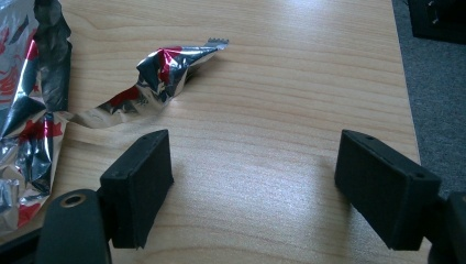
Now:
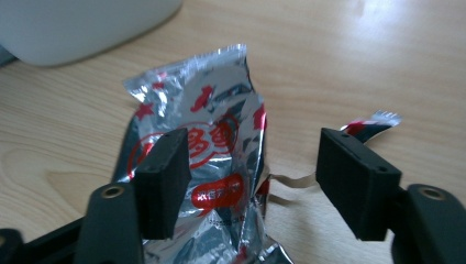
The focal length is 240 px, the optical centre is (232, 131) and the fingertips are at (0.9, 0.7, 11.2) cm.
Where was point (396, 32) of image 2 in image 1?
out of view
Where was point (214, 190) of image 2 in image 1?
out of view
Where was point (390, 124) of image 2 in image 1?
[217, 49]
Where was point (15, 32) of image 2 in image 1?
out of view
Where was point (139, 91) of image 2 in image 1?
out of view
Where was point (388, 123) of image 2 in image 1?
[213, 47]
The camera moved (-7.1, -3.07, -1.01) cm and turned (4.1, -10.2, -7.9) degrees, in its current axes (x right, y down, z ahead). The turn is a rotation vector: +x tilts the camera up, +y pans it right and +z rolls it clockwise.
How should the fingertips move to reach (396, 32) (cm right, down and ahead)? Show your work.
In image 1: out of view, so can't triangulate
Depth ≈ 20.3 cm
Right of the camera ≈ 14.0 cm
Down from the camera ≈ -8.5 cm
Offset = (right, down, depth) − fingertips = (14.0, -8.5, 20.3) − (0.9, 0.7, 11.2) = (13.1, -9.2, 9.1) cm
Between the fingers? no
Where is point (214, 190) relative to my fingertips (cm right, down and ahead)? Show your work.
In image 1: out of view, so can't triangulate
Depth ≈ 12.3 cm
Right of the camera = (x − centre x) × depth / focal length = (214 − 232) × 12.3 / 240 = -0.9 cm
Down from the camera = (y − centre y) × depth / focal length = (190 − 131) × 12.3 / 240 = 3.0 cm
Offset = (right, down, depth) − fingertips = (-0.9, 3.0, 12.3) − (0.9, 0.7, 11.2) = (-1.8, 2.3, 1.1) cm
Between the fingers? no
